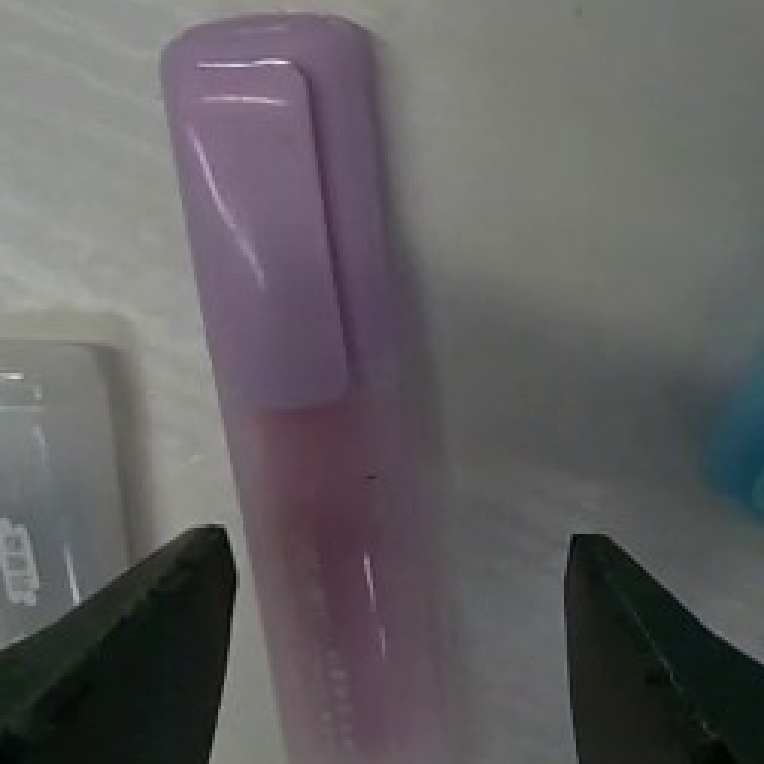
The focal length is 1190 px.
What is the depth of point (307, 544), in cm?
16.2
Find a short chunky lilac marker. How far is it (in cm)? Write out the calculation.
Location: (307, 389)
Edges: (231, 444), (414, 420)
Size in the image = √((414 - 231)² + (444 - 420)²) = 185 px
True size ≈ 2.5 cm
Depth = focal length × true size / size in the image = 1190 × 2.5 / 185 = 16.1 cm
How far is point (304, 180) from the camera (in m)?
0.145
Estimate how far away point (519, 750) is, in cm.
18.0
